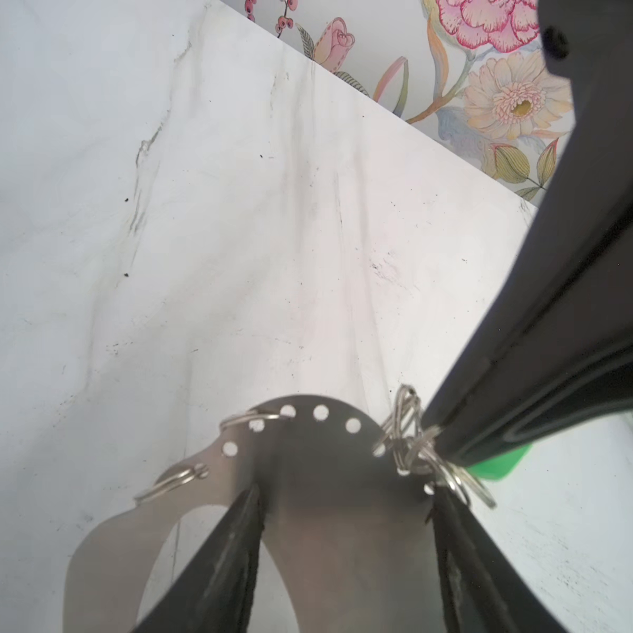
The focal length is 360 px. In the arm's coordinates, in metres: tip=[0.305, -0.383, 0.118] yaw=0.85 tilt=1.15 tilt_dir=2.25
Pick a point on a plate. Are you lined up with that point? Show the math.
Plate: at (324, 466)
Where the gripper would land if lowered vertically: (331, 520)
Error right in the image ≈ -0.004 m
Error up in the image ≈ 0.012 m
Image right, in the arm's axes = (cos(yaw), sin(yaw)) = (cos(0.85), sin(0.85)) = (0.660, 0.751)
Image up, in the arm's axes = (-sin(yaw), cos(yaw)) = (-0.751, 0.660)
Move = error right * image right + error up * image up = -0.004 * (0.660, 0.751) + 0.012 * (-0.751, 0.660) = (-0.012, 0.005) m
Target = tip + move = (0.305, -0.383) + (-0.012, 0.005) = (0.293, -0.378) m
Length of the move = sqrt((-0.012)^2 + 0.005^2) = 0.013 m
Lined up (within 0.02 m)? 0.013 < 0.02, so yes
